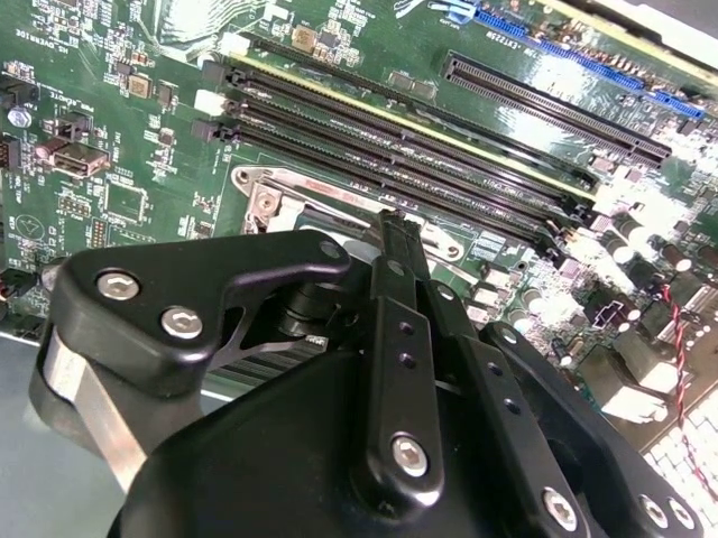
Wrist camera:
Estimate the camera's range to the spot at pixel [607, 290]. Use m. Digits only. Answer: 0.196
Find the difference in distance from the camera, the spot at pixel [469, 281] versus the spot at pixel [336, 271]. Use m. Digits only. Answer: 0.092
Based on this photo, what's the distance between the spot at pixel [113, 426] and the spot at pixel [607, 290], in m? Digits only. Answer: 0.196
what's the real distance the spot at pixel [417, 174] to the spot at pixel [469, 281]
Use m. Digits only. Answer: 0.058
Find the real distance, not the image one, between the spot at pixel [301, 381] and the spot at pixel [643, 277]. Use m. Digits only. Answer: 0.173
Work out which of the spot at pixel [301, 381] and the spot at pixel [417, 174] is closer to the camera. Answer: spot at pixel [301, 381]
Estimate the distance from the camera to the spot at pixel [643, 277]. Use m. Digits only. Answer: 0.189
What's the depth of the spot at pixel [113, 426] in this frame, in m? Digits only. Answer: 0.069
